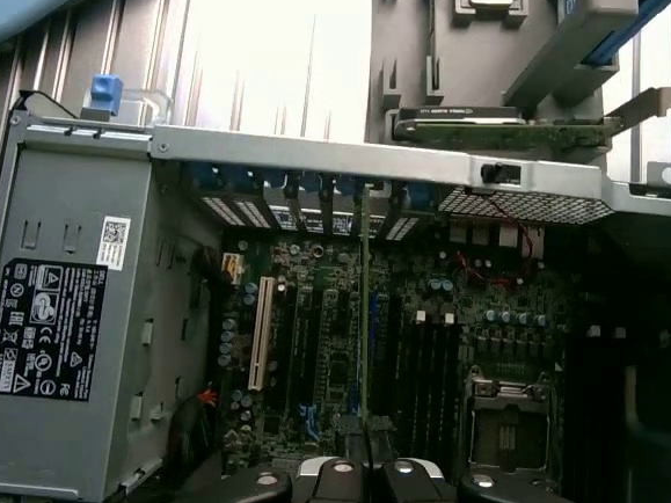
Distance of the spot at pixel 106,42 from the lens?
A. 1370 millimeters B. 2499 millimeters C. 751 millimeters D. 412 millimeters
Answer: D
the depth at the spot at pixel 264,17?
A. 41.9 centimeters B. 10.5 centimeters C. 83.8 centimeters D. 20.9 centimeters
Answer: A
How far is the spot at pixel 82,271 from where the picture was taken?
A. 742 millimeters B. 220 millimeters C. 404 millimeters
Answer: B
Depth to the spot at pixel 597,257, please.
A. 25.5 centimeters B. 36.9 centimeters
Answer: B
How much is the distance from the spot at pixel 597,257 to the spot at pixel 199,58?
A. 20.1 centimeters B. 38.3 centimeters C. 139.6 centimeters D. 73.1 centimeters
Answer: B
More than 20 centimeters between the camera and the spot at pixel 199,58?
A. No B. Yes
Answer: B
